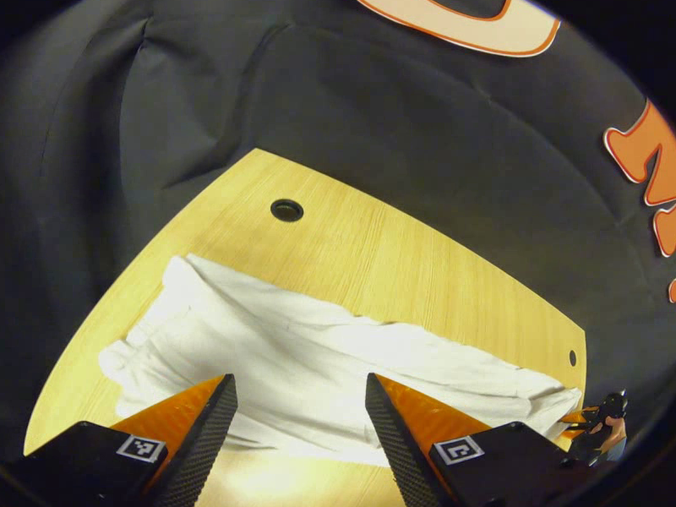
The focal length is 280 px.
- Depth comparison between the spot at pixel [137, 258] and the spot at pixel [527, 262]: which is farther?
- The spot at pixel [527, 262]
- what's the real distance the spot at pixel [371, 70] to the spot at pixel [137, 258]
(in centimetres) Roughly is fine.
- 45 cm
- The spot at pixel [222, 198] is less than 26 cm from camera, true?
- No
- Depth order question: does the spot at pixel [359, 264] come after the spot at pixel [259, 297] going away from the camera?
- Yes
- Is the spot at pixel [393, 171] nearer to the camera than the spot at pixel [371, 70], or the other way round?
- The spot at pixel [371, 70]
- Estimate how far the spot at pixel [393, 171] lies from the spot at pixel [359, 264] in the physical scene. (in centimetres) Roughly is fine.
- 21 cm
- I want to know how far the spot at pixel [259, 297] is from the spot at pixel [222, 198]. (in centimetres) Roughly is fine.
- 21 cm
